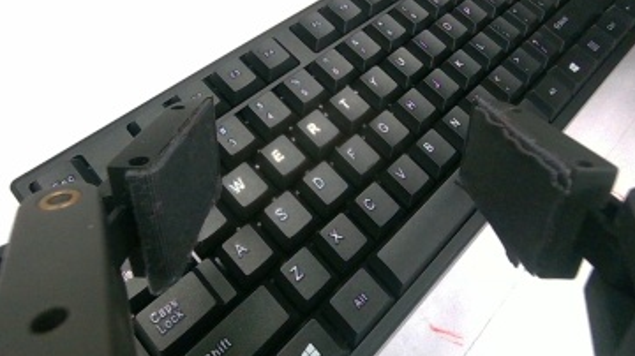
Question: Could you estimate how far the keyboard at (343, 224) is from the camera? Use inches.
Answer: I'd estimate 6 inches.

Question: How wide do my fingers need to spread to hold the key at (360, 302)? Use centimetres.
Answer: Close to 2 centimetres.

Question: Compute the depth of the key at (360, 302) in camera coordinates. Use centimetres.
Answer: 13 centimetres.

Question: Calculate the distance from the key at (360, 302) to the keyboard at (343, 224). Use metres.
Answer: Somewhere around 0.03 metres.

